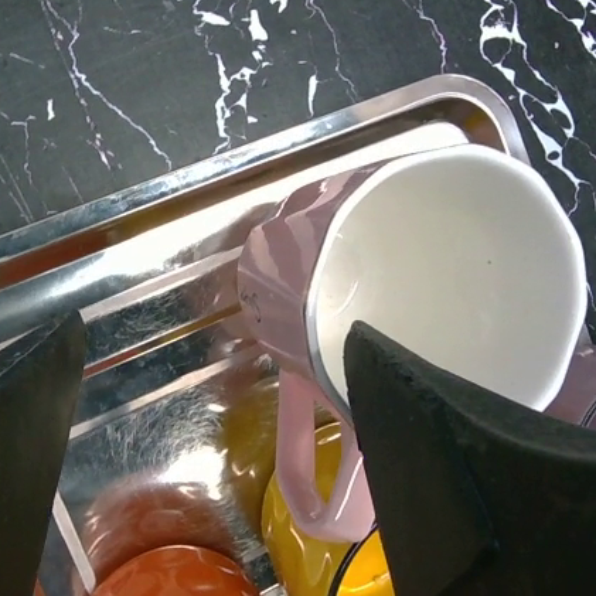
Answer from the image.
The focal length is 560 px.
Distance from the jaw tips to the pink cup seen at (446, 248) along the approach axis? Reply in plain English. 3.3 cm or so.
How should I move, left or right, to get my gripper in line with the steel tray seen at (173, 439)? Reply in plain English. Left, that's it.
Along the viewing direction, how far away is the steel tray seen at (173, 439)? Reply in plain English. Looks like 24.3 cm.
Sideways distance, fingertips to the pink cup seen at (446, 248)? Reply in plain English. It's 7.3 cm to the right.
